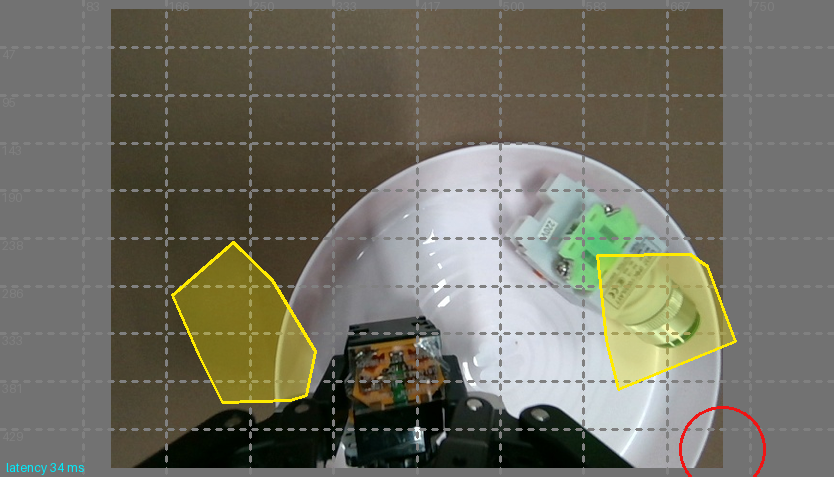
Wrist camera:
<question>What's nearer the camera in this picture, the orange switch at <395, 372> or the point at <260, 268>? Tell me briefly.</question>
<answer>It looks like the orange switch at <395, 372> is nearer.</answer>
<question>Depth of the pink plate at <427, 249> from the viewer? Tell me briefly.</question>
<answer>Maybe 15.0 cm.</answer>
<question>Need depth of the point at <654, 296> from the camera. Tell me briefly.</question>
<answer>The camera is 13.5 cm from the point at <654, 296>.</answer>
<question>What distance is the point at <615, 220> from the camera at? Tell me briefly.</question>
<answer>That's 13.1 cm.</answer>
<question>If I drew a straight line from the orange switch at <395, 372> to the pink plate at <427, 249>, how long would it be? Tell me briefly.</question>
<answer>Roughly 5.0 cm in a straight line.</answer>
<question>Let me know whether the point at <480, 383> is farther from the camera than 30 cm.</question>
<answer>No</answer>
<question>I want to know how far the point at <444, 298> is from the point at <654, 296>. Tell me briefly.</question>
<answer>The distance is about 7.8 cm.</answer>
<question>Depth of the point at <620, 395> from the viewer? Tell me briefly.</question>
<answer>Roughly 16.4 cm.</answer>
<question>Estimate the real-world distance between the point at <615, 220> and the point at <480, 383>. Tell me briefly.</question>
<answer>About 8.5 cm, straight-line.</answer>
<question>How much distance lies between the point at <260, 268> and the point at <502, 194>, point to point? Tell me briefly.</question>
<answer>Straight line: 10.1 cm.</answer>
